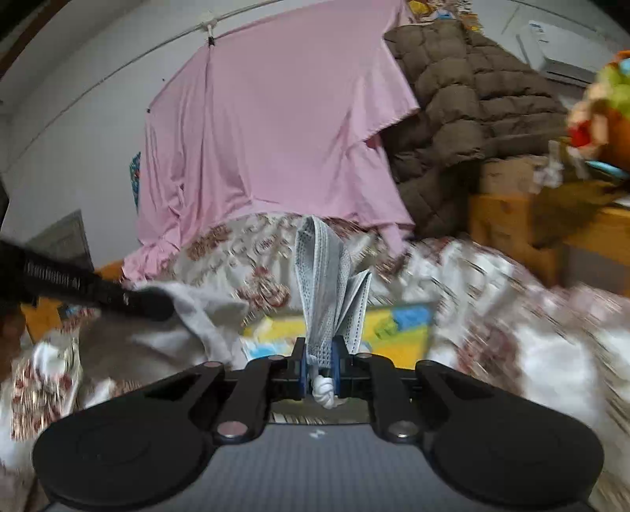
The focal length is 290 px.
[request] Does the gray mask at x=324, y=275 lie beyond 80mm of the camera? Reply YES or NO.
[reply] YES
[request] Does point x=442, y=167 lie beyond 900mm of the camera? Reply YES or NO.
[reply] NO
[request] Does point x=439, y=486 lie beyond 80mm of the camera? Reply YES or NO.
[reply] NO
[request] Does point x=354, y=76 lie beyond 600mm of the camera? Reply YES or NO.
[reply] YES
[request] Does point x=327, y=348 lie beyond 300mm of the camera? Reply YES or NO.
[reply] NO
